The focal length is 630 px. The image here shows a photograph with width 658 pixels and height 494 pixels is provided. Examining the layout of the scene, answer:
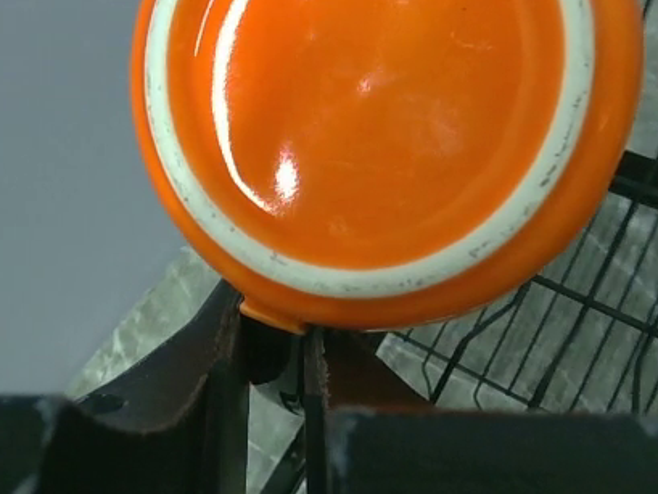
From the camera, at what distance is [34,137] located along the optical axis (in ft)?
1.172

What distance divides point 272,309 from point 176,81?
0.041 m

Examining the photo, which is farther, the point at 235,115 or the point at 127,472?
the point at 235,115

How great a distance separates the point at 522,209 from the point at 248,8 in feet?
0.171

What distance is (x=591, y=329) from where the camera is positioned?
406 millimetres

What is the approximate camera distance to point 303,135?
97 millimetres

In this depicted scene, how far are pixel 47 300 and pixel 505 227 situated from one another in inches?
16.18

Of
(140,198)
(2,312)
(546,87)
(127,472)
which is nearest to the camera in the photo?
(127,472)

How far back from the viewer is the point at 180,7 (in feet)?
0.325

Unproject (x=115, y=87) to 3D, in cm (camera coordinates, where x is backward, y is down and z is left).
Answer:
(-38.2, -9.9, 13.3)

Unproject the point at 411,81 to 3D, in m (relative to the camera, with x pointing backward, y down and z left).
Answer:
(-0.093, -0.025, -0.012)

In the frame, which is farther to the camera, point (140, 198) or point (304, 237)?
point (140, 198)

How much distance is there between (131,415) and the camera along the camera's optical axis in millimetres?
72

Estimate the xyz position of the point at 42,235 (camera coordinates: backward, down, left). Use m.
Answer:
(-0.401, -0.007, 0.186)

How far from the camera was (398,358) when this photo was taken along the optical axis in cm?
9.9

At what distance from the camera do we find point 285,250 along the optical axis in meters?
0.098

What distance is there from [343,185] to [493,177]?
22 millimetres

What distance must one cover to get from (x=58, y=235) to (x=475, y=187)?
0.378 meters

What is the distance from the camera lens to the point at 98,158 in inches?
15.82

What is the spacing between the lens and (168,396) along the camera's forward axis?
8.1cm

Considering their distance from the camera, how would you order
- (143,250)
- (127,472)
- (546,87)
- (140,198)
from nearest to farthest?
1. (127,472)
2. (546,87)
3. (140,198)
4. (143,250)

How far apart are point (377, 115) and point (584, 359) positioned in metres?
0.354

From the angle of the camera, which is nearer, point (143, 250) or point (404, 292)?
point (404, 292)
